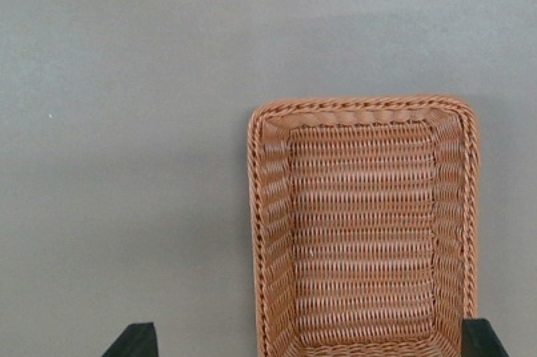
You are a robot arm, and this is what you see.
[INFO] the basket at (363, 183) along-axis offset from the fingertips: 43 centimetres
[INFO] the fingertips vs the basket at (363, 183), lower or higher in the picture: Lower
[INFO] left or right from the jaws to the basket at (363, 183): Right
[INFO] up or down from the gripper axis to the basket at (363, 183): Down
